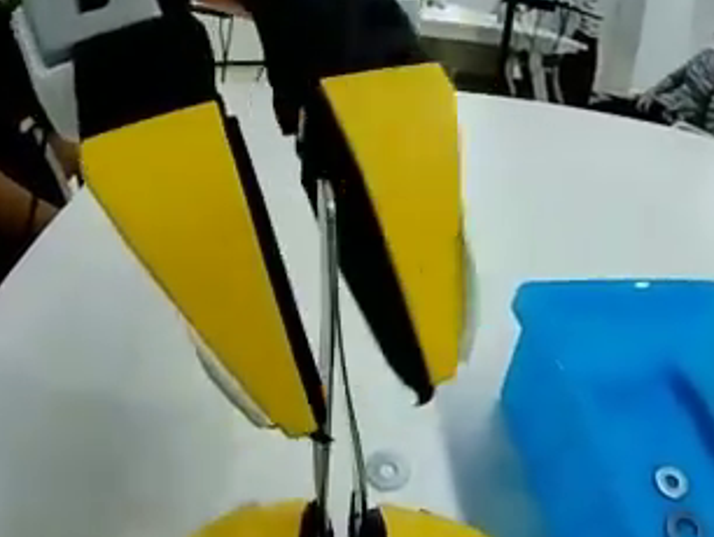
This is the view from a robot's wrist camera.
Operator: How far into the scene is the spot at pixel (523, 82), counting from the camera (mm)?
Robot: Around 2179 mm
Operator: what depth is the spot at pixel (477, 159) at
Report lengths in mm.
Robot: Around 426 mm
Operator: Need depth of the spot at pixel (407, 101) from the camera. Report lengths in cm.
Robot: Around 7.3 cm
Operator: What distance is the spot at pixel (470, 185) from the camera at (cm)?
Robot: Around 37.6 cm
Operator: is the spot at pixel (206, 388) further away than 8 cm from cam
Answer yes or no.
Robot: Yes
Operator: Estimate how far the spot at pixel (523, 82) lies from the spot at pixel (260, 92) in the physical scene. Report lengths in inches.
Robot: Around 77.3 in
